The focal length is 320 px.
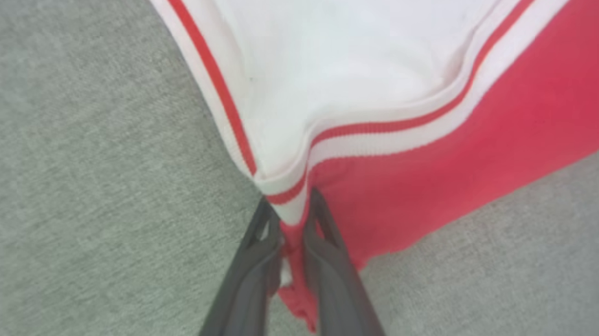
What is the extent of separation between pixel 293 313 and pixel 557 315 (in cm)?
12.2

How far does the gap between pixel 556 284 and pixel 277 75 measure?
14.7 cm

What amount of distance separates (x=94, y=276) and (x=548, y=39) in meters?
0.182

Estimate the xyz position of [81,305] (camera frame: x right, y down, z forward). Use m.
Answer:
(-0.077, 0.049, 0.109)

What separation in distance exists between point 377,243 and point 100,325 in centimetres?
10.4

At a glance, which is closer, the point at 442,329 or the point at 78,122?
the point at 78,122

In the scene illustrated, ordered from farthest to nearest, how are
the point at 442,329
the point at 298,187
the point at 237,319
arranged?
the point at 442,329 → the point at 298,187 → the point at 237,319

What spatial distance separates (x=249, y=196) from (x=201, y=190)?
1.7cm

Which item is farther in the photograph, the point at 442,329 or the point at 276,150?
the point at 442,329

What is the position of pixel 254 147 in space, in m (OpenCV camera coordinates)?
(-0.014, -0.007, 0.102)

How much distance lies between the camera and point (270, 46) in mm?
103

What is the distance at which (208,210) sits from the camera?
0.360ft

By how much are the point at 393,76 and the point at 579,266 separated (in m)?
0.121

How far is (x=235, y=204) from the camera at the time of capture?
11.0 centimetres

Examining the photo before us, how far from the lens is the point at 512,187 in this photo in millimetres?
120

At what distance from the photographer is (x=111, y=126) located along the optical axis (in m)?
0.105

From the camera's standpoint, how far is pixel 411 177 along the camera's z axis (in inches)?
4.32

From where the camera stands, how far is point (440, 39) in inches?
4.20

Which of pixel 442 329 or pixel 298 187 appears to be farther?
pixel 442 329

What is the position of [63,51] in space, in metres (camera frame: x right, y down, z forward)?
(-0.078, -0.039, 0.103)

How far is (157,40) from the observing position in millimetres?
105

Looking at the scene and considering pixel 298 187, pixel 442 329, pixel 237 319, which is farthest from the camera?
pixel 442 329

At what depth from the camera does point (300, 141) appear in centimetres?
9.8
